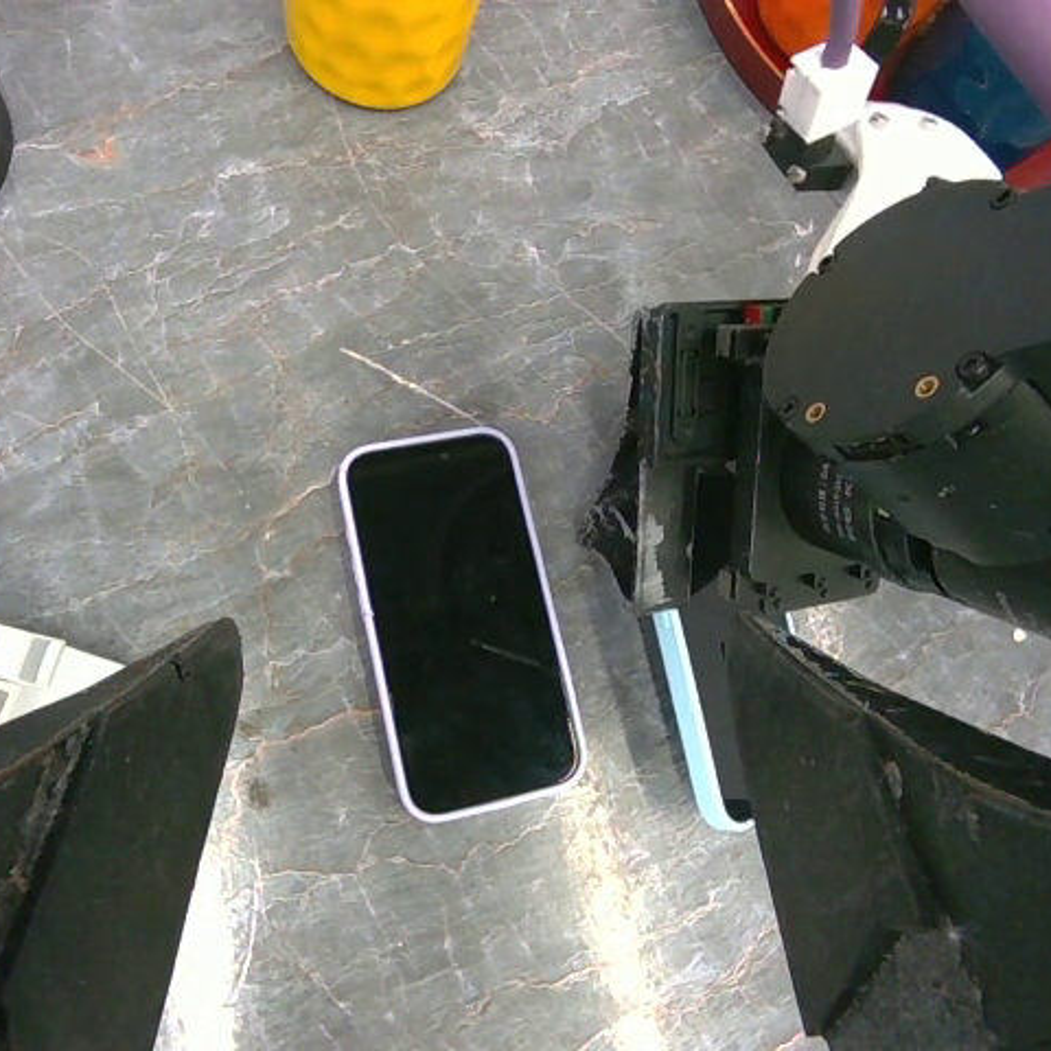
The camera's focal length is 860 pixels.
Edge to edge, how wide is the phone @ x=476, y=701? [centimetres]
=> About 7.5 cm.
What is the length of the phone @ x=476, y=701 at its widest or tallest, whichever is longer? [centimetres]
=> It measures roughly 14.9 cm.
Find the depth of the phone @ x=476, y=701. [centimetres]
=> About 33.5 cm from the camera.
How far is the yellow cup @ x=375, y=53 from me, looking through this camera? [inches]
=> Close to 14.1 in.
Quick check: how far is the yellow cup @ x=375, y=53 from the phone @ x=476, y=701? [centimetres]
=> About 27.2 cm, straight-line.
